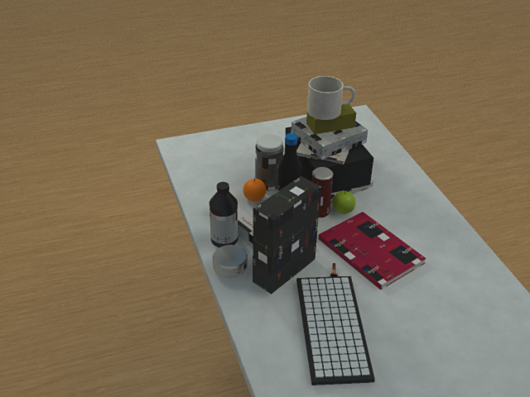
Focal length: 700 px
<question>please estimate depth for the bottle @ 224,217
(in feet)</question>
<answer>about 5.6 ft</answer>
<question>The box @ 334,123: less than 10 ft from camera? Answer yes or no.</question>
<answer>yes</answer>
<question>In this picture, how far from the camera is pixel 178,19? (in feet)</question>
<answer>about 14.8 ft</answer>
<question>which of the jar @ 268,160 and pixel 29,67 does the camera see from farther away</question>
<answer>pixel 29,67</answer>
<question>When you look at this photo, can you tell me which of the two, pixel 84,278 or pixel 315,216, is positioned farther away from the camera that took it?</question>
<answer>pixel 84,278</answer>
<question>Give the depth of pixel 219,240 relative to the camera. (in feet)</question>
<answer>about 5.7 ft</answer>
